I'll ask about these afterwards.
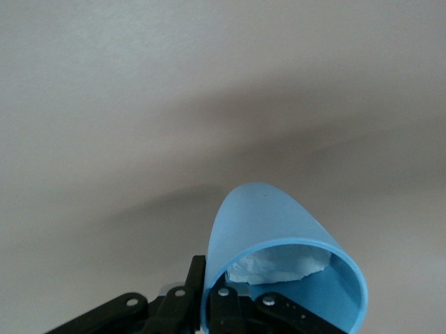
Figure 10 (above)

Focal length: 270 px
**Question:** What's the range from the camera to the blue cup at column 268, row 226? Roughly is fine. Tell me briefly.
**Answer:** About 14 cm.

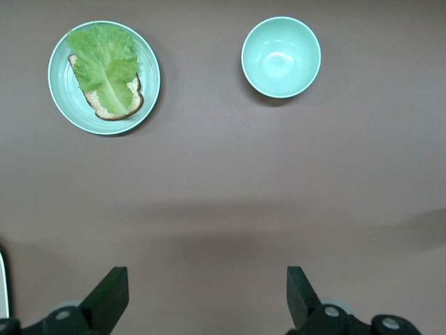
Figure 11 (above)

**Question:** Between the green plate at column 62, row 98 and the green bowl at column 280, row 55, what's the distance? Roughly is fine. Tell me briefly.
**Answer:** 41 cm

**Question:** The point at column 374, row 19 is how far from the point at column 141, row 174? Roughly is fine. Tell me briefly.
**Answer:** 53 cm

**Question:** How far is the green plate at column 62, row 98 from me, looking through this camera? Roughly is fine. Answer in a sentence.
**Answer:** It's 49 cm away.

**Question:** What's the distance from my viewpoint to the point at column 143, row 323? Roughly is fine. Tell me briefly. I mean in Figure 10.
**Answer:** 11 cm.

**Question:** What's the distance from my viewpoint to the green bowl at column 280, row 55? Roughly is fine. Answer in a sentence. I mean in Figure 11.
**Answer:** It's about 50 cm away.

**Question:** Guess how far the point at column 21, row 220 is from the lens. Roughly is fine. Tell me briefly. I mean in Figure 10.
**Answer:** Close to 28 cm.

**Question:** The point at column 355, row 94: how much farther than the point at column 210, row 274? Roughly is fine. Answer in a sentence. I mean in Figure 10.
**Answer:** That's about 13 cm.

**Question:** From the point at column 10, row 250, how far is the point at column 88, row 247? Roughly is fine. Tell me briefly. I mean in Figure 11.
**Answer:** Around 15 cm, point to point.

